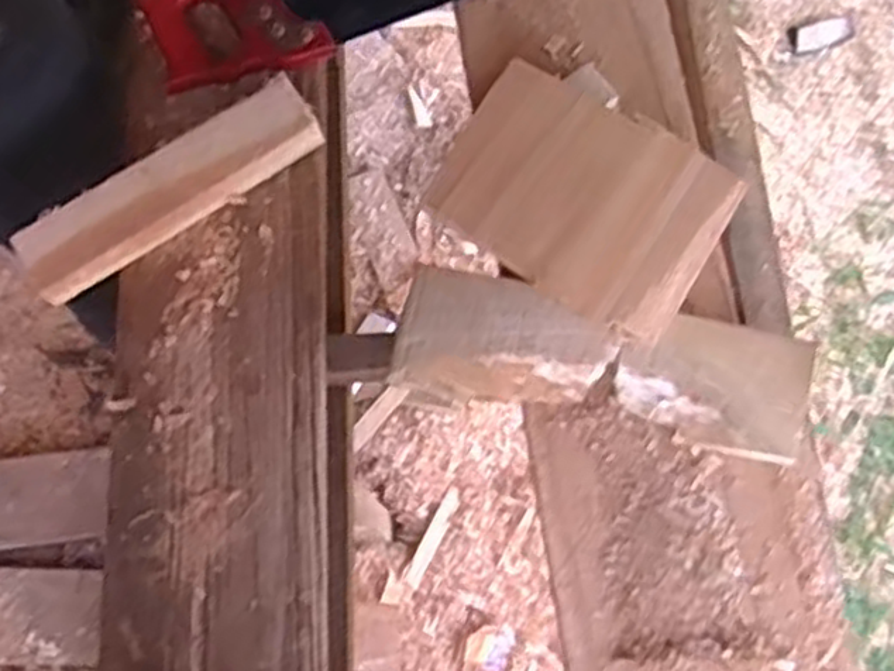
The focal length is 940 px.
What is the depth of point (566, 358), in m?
0.65
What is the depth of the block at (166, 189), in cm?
70.7
